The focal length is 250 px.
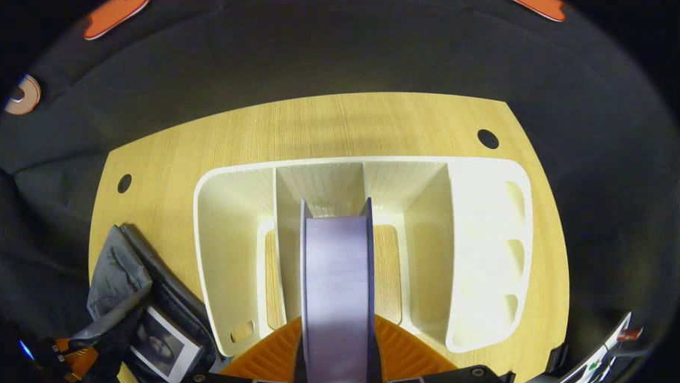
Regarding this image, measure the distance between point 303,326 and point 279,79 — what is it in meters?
0.428

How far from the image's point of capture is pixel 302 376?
6.8 cm

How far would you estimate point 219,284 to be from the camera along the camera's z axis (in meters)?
0.228

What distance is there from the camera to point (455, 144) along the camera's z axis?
0.430m

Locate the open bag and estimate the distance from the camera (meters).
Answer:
(149,314), 0.274 meters

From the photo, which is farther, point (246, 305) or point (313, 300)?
point (246, 305)

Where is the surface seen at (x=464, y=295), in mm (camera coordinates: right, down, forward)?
(122, 108, 188)

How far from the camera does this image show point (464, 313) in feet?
0.600

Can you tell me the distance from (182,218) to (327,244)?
39.2cm

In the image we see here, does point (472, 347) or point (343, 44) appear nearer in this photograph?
point (472, 347)

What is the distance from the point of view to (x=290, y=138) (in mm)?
444

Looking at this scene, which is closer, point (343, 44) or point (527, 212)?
point (527, 212)

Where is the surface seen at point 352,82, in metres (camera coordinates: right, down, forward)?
(0.025, -0.240, 0.422)

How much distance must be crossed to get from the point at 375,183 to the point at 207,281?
0.702ft

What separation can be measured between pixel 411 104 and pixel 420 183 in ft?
0.966

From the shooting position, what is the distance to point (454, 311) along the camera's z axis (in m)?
0.182

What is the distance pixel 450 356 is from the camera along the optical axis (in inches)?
10.66

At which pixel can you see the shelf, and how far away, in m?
(479,246), 0.198 m

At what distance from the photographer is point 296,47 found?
11.78 inches
